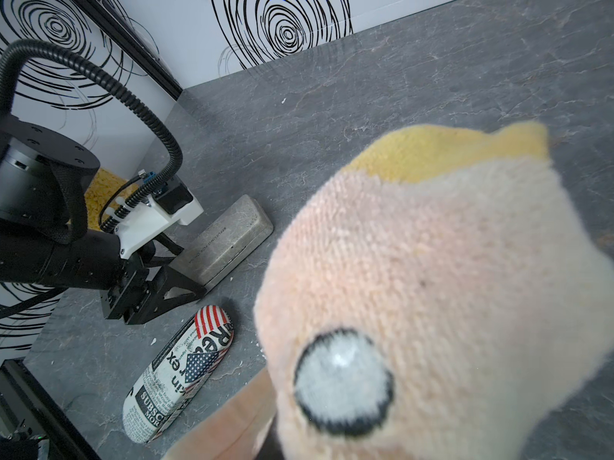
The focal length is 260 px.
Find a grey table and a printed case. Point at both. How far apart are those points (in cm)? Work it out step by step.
Grey table: pixel (483, 79), depth ≈ 31.6 cm
Printed case: pixel (180, 370), depth ≈ 29.2 cm
Difference in the image plane ≈ 48.2 cm
Depth difference = 31.6 - 29.2 = 2.4 cm
Distance = √(difference in the image plane² + depth difference²) = √(48.2² + 2.4²) = 48.3 cm
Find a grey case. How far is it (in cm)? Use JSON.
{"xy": [230, 239], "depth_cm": 34.3}
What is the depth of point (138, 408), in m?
0.291
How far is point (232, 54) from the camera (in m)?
0.644
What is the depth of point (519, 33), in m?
0.321
